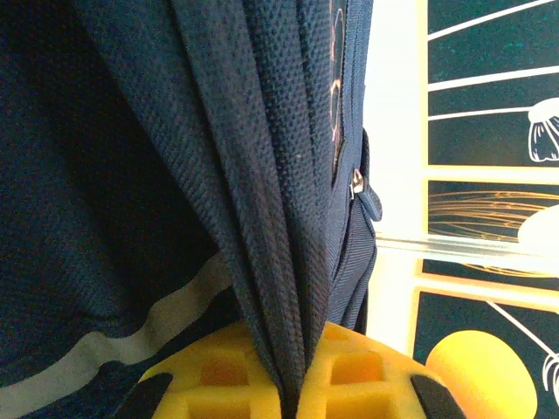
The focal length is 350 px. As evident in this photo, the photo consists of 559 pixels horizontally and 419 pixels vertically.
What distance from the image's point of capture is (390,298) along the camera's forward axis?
76.7cm

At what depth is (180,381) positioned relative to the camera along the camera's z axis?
62 mm

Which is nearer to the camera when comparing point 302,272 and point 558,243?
point 302,272

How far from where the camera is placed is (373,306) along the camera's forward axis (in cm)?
76.8

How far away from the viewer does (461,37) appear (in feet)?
1.22

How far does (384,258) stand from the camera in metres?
0.82

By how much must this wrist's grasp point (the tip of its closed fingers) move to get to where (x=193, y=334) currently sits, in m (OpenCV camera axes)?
(-0.025, 0.000, 0.003)

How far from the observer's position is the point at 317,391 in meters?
0.06

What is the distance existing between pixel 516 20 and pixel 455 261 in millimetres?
534

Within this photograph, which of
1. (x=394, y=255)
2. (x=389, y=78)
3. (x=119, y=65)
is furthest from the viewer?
(x=394, y=255)

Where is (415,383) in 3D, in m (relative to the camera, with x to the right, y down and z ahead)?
(0.024, 0.031, 0.061)

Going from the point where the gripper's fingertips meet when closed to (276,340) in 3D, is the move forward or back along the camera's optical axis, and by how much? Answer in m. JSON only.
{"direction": "back", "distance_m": 0.030}

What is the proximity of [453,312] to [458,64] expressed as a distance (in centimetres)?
51.8

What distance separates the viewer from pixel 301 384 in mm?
66

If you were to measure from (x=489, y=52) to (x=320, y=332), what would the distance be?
43.5cm

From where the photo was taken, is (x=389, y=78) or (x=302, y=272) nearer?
(x=302, y=272)

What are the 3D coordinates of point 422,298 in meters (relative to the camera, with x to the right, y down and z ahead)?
(0.314, 0.190, 0.747)

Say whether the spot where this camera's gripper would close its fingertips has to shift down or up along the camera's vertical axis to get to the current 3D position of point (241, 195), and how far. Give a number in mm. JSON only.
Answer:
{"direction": "up", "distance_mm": 37}

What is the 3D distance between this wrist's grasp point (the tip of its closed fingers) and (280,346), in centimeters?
3.1

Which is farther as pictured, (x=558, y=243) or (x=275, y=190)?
(x=558, y=243)

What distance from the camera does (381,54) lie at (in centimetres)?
41.2

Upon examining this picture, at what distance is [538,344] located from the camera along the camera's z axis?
2.110ft

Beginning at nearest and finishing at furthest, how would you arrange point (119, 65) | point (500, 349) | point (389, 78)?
point (119, 65), point (389, 78), point (500, 349)

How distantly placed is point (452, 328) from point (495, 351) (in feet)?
0.27

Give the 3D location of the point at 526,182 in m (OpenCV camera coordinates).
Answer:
(0.395, -0.047, 0.544)

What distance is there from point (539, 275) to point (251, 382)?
2.755 ft

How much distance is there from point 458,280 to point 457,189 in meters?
0.24
